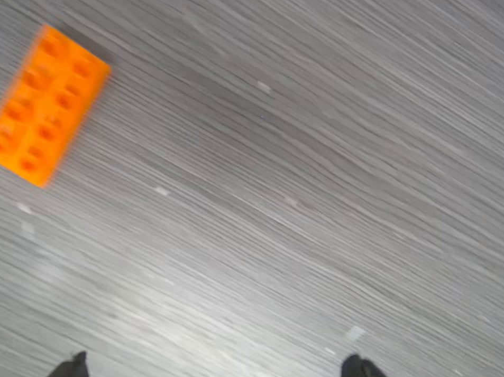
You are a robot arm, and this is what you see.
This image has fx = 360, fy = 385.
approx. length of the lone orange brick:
6 cm.
